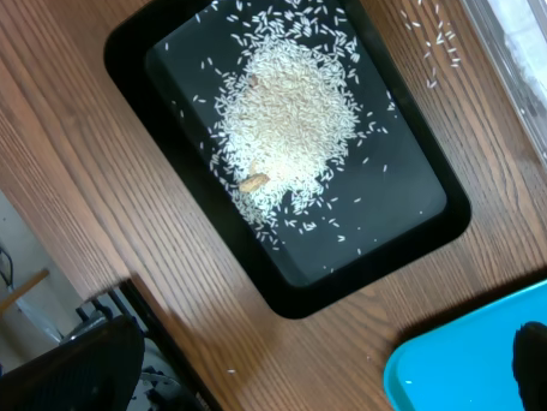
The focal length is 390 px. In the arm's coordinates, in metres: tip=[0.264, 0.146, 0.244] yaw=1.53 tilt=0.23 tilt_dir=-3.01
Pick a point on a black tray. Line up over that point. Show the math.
Black tray: at (409, 216)
Where the gripper would land: (341, 173)
Error right in the picture ≈ 0.062 m
Error up in the picture ≈ -0.038 m
Picture right, in the arm's axes = (cos(yaw), sin(yaw)) = (cos(1.53), sin(1.53)) = (0.041, 0.999)
Picture up, in the arm's axes = (-sin(yaw), cos(yaw)) = (-0.999, 0.041)
Move = error right × picture right + error up × picture up = 0.062 × (0.041, 0.999) + (-0.038) × (-0.999, 0.041) = (0.041, 0.060) m
Target = tip + move = (0.264, 0.146) + (0.041, 0.060) = (0.305, 0.206) m
Distance to move = √(0.041² + 0.060²) = 0.073 m
Lined up before moving (within 0.02 m)? 0.073 ≥ 0.02, so no
